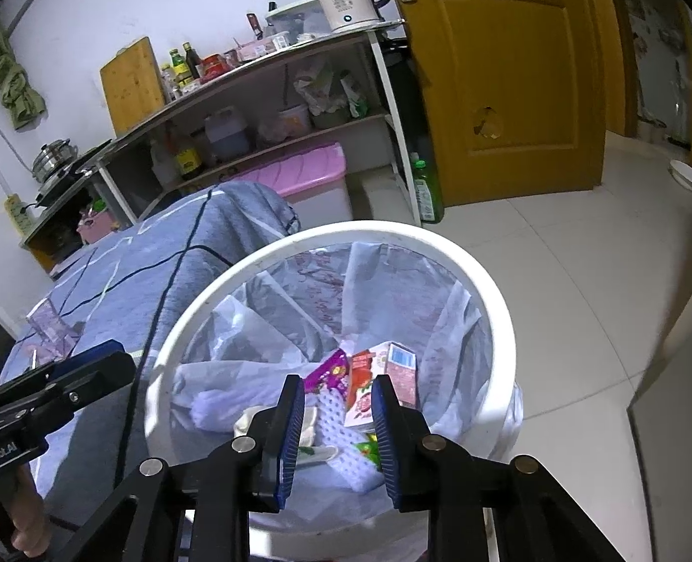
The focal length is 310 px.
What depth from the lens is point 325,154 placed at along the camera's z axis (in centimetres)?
101.6

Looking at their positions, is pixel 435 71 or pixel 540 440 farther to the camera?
pixel 435 71

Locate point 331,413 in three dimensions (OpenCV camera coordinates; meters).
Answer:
(-0.013, 0.121, 0.264)

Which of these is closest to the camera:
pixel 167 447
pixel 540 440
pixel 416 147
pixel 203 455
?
pixel 167 447

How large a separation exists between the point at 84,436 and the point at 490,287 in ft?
1.050

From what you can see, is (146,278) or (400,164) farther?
(400,164)

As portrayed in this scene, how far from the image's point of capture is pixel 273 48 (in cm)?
90.7

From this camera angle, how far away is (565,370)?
1.880ft

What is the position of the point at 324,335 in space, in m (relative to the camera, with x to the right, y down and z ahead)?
(-0.023, 0.057, 0.324)

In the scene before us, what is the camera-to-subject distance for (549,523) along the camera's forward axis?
4.3 centimetres

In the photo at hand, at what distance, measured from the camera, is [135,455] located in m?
0.148

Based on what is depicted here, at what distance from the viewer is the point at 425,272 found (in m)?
0.229

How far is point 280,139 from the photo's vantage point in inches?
42.88

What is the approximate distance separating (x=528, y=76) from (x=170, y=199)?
154.2 centimetres

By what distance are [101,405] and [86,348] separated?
0.370 feet

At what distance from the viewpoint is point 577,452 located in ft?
1.405

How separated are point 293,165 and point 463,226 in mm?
641
